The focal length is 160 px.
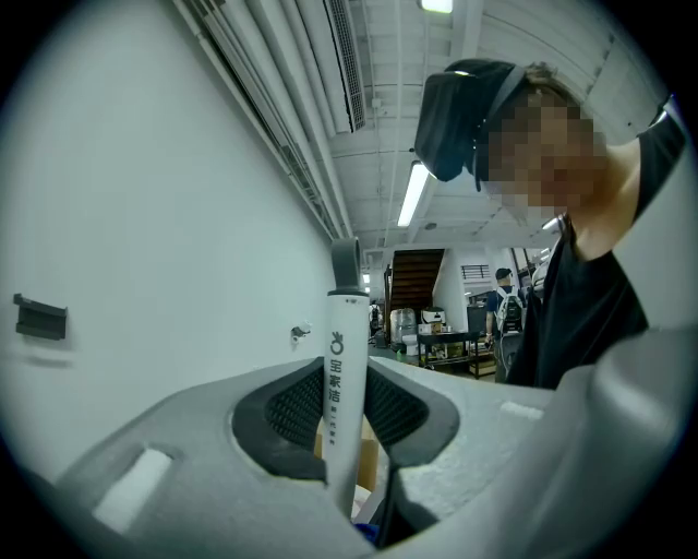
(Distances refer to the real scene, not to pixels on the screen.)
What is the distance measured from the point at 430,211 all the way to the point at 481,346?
270.0cm

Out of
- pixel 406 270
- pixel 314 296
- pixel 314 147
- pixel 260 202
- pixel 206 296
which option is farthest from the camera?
pixel 406 270

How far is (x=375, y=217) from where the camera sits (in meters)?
2.912

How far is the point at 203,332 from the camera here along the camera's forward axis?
667 millimetres

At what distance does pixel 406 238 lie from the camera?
3.535 metres

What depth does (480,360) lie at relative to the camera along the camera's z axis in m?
2.318

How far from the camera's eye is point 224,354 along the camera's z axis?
77.5 centimetres

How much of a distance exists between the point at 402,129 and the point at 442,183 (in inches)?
43.14

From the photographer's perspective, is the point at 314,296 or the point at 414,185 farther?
the point at 314,296

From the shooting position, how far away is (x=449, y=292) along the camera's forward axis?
362.8cm

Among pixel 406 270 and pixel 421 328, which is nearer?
pixel 421 328

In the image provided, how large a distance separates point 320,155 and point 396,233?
236.9cm

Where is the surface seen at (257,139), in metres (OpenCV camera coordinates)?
(-0.742, -1.165, 1.066)

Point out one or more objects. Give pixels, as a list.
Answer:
- toilet brush [344,360]

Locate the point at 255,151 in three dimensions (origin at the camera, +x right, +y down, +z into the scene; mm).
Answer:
(-736, -1028, 1069)

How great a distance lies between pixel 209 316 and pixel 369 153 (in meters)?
2.101

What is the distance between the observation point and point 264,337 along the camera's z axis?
116.9cm

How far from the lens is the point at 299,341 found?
1642 millimetres
